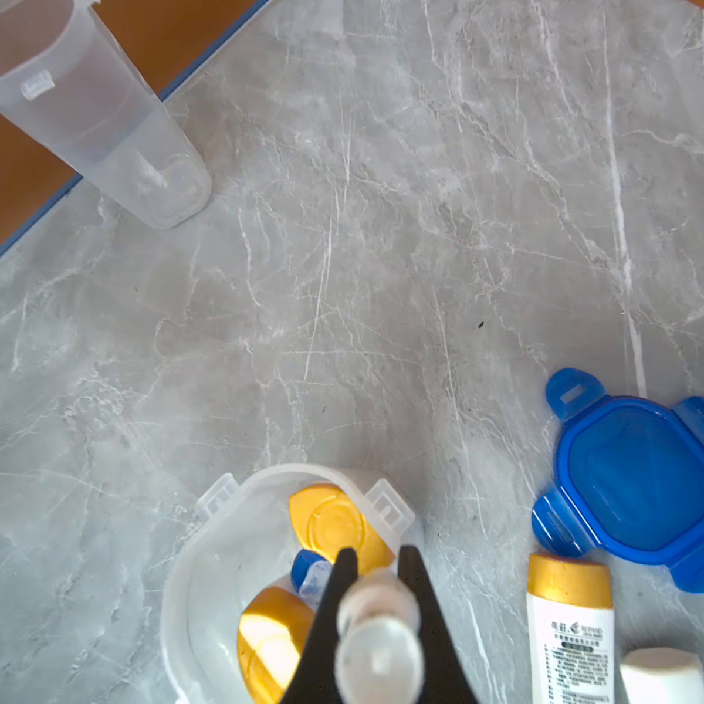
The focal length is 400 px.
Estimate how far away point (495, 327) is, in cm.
26.8
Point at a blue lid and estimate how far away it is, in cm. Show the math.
Position in the image: (633, 500)
Opposite edges: (617, 555), (650, 401)
Size in pixels = √((650 - 617)² + (555 - 401)²) = 157 px
Real size ≈ 8.4 cm
Distance from the camera = focal length × real size / size in pixels = 400 × 8.4 / 157 = 21.4 cm
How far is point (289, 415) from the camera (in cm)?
27.4
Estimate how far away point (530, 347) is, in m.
0.262
